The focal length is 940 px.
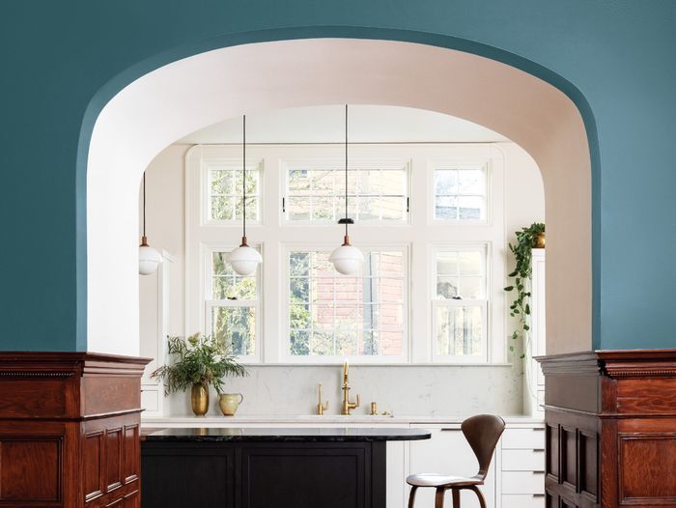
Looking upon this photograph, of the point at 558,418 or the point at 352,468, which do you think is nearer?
the point at 558,418

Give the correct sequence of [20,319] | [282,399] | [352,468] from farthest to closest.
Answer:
[282,399]
[352,468]
[20,319]

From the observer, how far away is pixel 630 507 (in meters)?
3.45

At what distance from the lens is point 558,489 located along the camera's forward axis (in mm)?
4137

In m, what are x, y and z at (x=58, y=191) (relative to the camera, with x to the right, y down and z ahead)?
(-1.07, -0.24, 3.62)

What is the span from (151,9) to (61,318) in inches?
49.3

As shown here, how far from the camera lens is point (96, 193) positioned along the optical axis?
3.84 meters

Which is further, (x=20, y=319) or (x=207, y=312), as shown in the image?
(x=207, y=312)

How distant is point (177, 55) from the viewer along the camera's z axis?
12.3ft

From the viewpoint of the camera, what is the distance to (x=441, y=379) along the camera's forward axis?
26.9ft

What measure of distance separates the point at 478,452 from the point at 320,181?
10.6 ft

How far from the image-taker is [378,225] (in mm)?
8336

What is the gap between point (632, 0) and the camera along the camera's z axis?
146 inches

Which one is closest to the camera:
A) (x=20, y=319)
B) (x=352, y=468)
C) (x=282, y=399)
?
(x=20, y=319)

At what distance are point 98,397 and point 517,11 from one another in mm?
2228

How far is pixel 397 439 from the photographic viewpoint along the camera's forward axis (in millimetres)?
5492

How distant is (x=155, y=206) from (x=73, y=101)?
4.70m

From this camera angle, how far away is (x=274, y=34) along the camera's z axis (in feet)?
12.2

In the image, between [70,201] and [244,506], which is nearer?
[70,201]

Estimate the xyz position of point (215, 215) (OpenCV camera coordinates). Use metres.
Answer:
(-1.09, -0.34, 8.44)

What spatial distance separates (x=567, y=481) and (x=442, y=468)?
141 inches

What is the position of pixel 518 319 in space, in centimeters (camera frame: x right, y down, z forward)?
(156, 57, 818)

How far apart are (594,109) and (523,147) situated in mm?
1028
